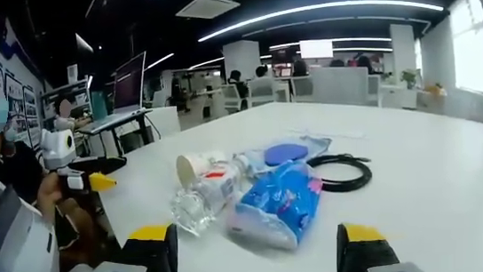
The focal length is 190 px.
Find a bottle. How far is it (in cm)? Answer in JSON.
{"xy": [198, 204], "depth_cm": 23.4}
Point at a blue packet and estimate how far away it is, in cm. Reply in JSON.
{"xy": [275, 212], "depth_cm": 19.7}
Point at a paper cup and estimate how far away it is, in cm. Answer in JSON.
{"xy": [193, 165], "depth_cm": 30.1}
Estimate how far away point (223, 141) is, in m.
0.609
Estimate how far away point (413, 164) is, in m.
0.311
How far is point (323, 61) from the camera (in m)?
3.267
